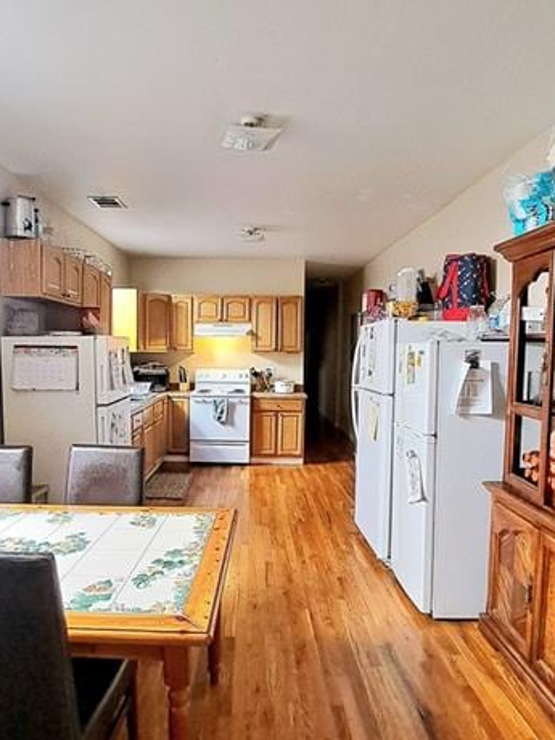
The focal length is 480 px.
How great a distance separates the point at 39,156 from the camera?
2928mm

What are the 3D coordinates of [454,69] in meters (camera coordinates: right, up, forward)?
(0.71, 1.22, 2.07)

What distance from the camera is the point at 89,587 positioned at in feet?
4.43

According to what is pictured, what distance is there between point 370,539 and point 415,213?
2665 millimetres

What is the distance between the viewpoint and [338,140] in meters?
2.73

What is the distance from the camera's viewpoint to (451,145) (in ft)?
9.27

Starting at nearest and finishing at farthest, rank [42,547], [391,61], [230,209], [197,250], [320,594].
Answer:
[42,547] < [391,61] < [320,594] < [230,209] < [197,250]

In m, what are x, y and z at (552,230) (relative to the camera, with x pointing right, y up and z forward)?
(1.05, 0.53, 1.96)

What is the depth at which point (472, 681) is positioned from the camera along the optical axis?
2108 mm

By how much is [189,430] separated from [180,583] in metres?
4.48

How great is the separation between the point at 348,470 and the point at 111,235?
3.74 m

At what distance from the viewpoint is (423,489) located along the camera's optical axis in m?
2.61

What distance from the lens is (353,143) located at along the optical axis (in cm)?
278

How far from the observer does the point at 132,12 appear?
5.48ft

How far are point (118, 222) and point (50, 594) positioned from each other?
4.13 meters

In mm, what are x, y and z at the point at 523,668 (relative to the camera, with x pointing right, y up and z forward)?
(1012, -1247, 2070)

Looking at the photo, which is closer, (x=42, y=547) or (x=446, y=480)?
(x=42, y=547)

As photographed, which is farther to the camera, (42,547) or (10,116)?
(10,116)

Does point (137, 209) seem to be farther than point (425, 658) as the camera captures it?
Yes

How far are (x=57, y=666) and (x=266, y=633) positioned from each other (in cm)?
153

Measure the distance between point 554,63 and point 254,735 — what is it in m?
2.83

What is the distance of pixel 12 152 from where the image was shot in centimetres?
285

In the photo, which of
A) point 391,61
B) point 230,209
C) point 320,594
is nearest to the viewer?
point 391,61
